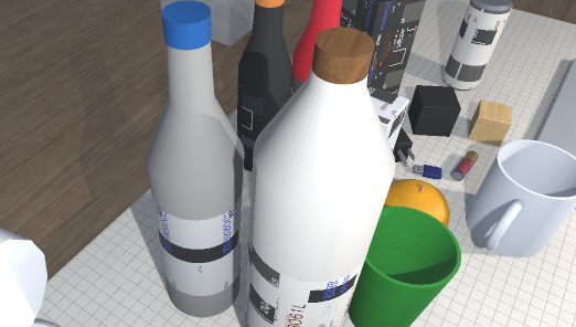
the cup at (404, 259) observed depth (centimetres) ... 49
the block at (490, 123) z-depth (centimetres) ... 69
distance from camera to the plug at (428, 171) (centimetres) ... 65
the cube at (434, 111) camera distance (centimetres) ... 68
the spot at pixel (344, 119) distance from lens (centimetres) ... 27
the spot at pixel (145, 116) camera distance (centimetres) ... 183
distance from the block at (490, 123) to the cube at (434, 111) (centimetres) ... 7
